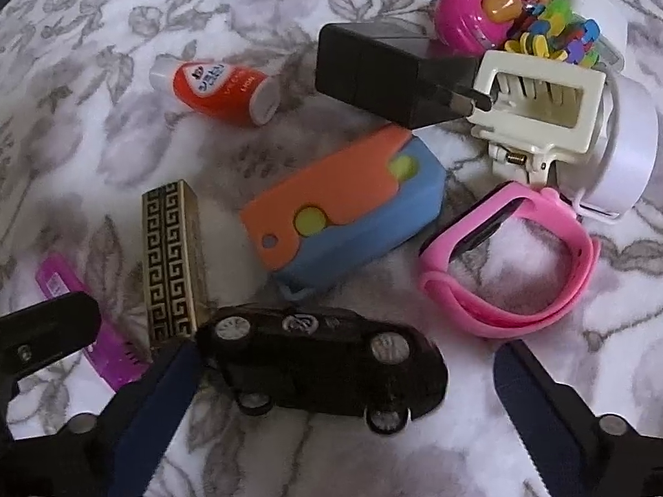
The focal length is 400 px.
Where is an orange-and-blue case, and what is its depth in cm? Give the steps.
Location: (343, 206)
Edge pixels: (261, 260), (434, 156)
Size in pixels = sqrt((434 - 261)^2 + (260 - 156)^2) = 202 px
Actual size ≈ 6.8 cm
Depth = focal length * actual size / size in pixels = 400 * 6.8 / 202 = 13.5 cm
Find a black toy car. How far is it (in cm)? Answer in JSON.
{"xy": [330, 362], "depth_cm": 10.2}
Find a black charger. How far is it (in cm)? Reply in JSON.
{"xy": [389, 77], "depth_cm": 13.0}
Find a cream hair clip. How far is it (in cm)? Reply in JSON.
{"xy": [537, 103], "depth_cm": 13.4}
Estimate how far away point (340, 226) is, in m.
0.128
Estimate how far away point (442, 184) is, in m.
0.131
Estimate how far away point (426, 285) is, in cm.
12.3
